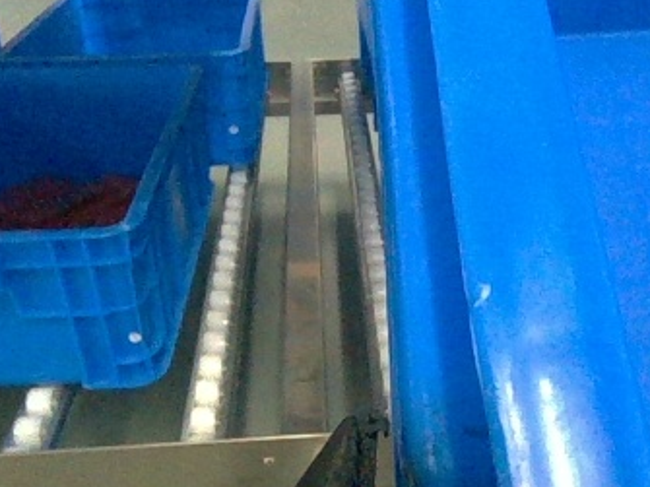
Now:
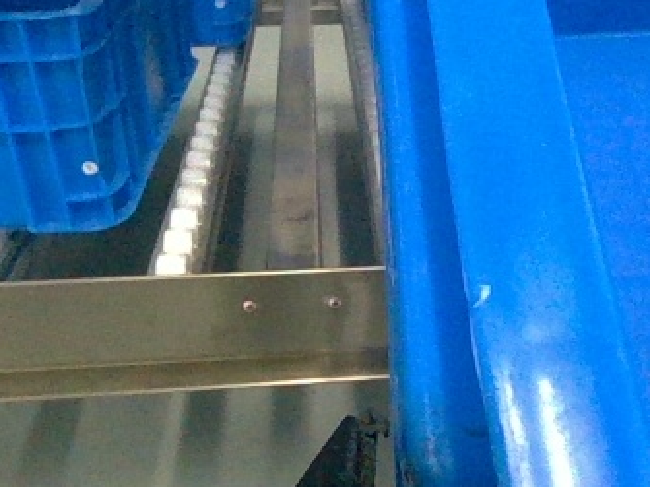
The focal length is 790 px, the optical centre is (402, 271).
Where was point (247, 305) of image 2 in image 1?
[267, 460]
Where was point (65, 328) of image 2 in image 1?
[118, 478]
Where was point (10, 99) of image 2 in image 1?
[72, 293]
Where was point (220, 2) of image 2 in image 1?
[233, 129]
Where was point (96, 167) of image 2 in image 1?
[140, 337]
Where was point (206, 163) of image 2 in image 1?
[228, 303]
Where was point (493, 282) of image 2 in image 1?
moved
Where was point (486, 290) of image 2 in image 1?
moved
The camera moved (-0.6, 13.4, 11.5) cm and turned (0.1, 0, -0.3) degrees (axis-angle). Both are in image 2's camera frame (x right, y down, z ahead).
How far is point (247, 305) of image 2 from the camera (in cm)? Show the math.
Match in image 1: (267, 460)
Lens distortion: small
Without the rotation = (267, 460) rotated by (-0.1, 0, 0.3) degrees = (266, 461)
Shift in y = 461 - 305 = 156 px
Pixels from centre = 461 - 271 = 190 px
Depth = (focal length * move down - pixels from centre * move ahead) / shift = (790 * 13.4 - 190 * 11.5) / 156 = (10586 - 2185) / 156 = 8401 / 156 = 53.9 cm
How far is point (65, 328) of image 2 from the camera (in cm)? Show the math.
Match in image 1: (118, 478)
Lens distortion: small
Without the rotation = (118, 478) rotated by (-0.1, 0, 0.3) degrees = (117, 478)
Shift in y = 478 - 328 = 150 px
Pixels from centre = 478 - 271 = 207 px
Depth = (focal length * move down - pixels from centre * move ahead) / shift = (790 * 13.4 - 207 * 11.5) / 150 = (10586 - 2380.5) / 150 = 8205.5 / 150 = 54.7 cm
